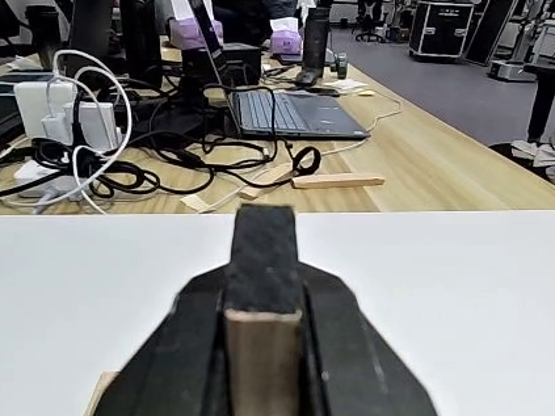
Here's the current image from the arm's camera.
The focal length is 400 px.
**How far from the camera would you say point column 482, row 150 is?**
roughly 28.7 in

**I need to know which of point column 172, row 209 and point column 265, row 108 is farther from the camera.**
point column 265, row 108

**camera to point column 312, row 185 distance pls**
roughly 21.8 in

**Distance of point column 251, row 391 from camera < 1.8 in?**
no

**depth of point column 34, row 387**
roughly 9.4 in

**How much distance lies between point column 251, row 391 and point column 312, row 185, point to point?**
roughly 19.3 in

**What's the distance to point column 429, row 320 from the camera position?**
roughly 12.4 in

